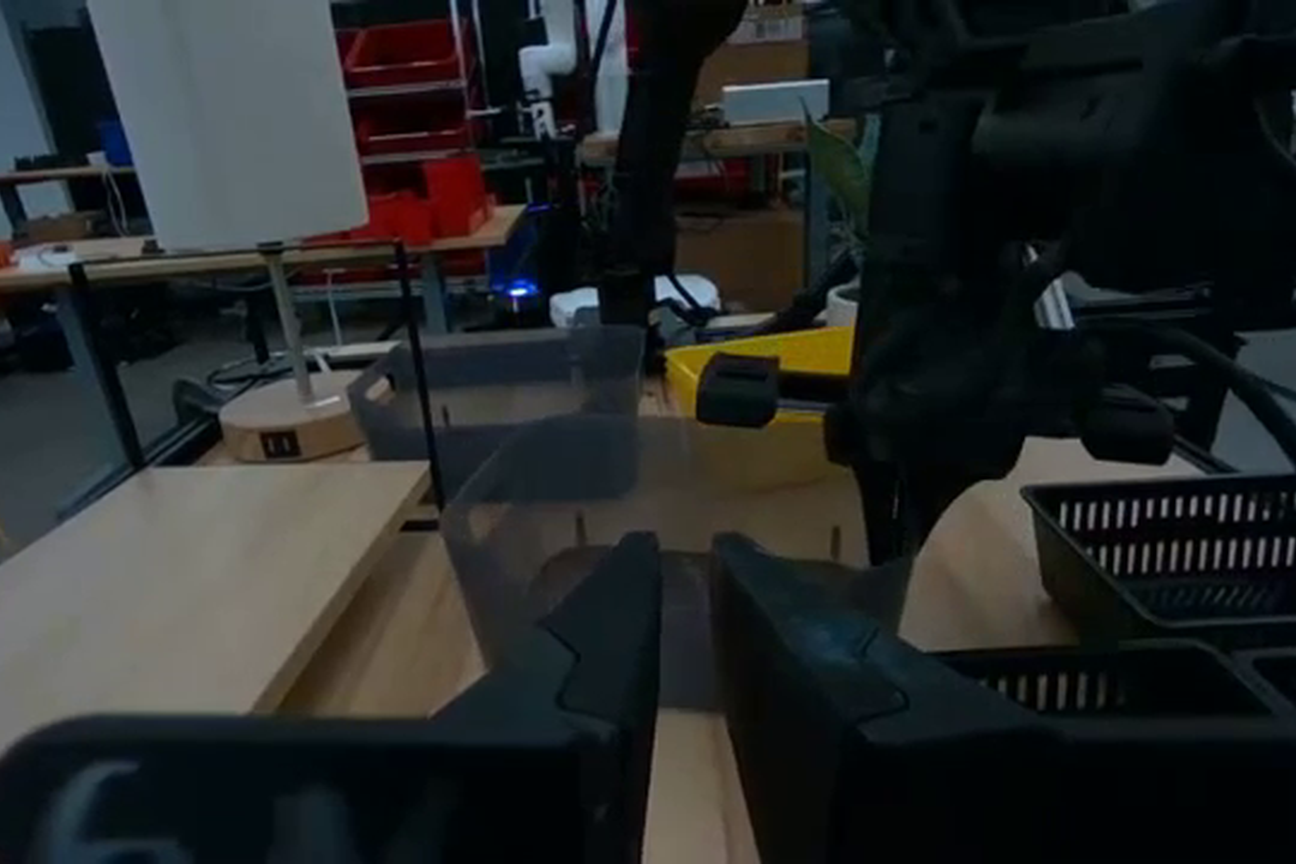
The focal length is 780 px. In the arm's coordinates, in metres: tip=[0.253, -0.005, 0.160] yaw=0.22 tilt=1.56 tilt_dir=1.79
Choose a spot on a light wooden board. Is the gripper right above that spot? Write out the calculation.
Light wooden board: pixel (164, 610)
Spot straight below the gripper: below the image
Gap right in the image ≈ -0.227 m
Gap up in the image ≈ 0.202 m
Image right, in the arm's axes = (cos(yaw), sin(yaw)) = (cos(0.22), sin(0.22)) = (0.976, 0.218)
Image up, in the arm's axes = (-sin(yaw), cos(yaw)) = (-0.218, 0.976)
Move = gap right · image right + gap up · image up = -0.227 · (0.976, 0.218) + 0.202 · (-0.218, 0.976) = (-0.266, 0.148) m
Target = tip + move = (0.253, -0.005) + (-0.266, 0.148) = (-0.013, 0.143) m
Distance to move = √((-0.266)² + 0.148²) = 0.304 m
Lined up (within 0.02 m)? 0.304 ≥ 0.02, so no
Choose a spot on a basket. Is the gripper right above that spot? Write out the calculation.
Basket: pixel (1203, 560)
Spot straight below the gripper: below the image
Gap right in the image ≈ 0.272 m
Gap up in the image ≈ 0.248 m
Image right, in the arm's axes = (cos(yaw), sin(yaw)) = (cos(0.22), sin(0.22)) = (0.976, 0.218)
Image up, in the arm's axes = (-sin(yaw), cos(yaw)) = (-0.218, 0.976)
Move = gap right · image right + gap up · image up = 0.272 · (0.976, 0.218) + 0.248 · (-0.218, 0.976) = (0.211, 0.301) m
Target = tip + move = (0.253, -0.005) + (0.211, 0.301) = (0.464, 0.296) m
Distance to move = √(0.211² + 0.301²) = 0.368 m
Lined up (within 0.02 m)? 0.368 ≥ 0.02, so no
